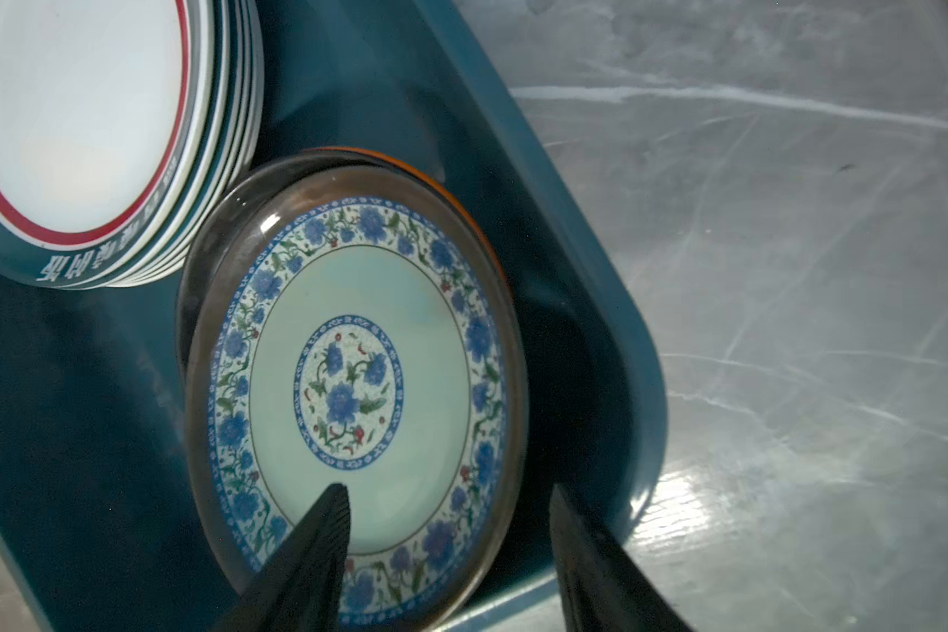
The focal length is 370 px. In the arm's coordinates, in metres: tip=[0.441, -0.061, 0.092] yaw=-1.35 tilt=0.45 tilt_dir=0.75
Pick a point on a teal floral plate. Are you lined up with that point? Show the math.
Teal floral plate: at (356, 378)
Going straight down, the gripper lands at: (469, 460)
Offset right in the image ≈ -0.049 m
Offset up in the image ≈ 0.016 m
Image right, in the arm's axes = (cos(yaw), sin(yaw)) = (cos(-1.35), sin(-1.35)) = (0.219, -0.976)
Image up, in the arm's axes = (-sin(yaw), cos(yaw)) = (0.976, 0.219)
Move = offset right × image right + offset up × image up = -0.049 × (0.219, -0.976) + 0.016 × (0.976, 0.219) = (0.005, 0.051) m
Goal = tip + move = (0.441, -0.061) + (0.005, 0.051) = (0.446, -0.010) m
Distance to move = √(0.005² + 0.051²) = 0.051 m
Lined up (within 0.02 m)? 0.051 ≥ 0.02, so no
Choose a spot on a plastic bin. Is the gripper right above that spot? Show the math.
Plastic bin: at (55, 373)
Going straight down, the gripper lands at: (469, 460)
Offset right in the image ≈ -0.215 m
Offset up in the image ≈ 0.005 m
Image right, in the arm's axes = (cos(yaw), sin(yaw)) = (cos(-1.35), sin(-1.35)) = (0.219, -0.976)
Image up, in the arm's axes = (-sin(yaw), cos(yaw)) = (0.976, 0.219)
Move = offset right × image right + offset up × image up = -0.215 × (0.219, -0.976) + 0.005 × (0.976, 0.219) = (-0.042, 0.211) m
Goal = tip + move = (0.441, -0.061) + (-0.042, 0.211) = (0.399, 0.150) m
Distance to move = √((-0.042)² + 0.211²) = 0.215 m
Lined up (within 0.02 m)? 0.215 ≥ 0.02, so no
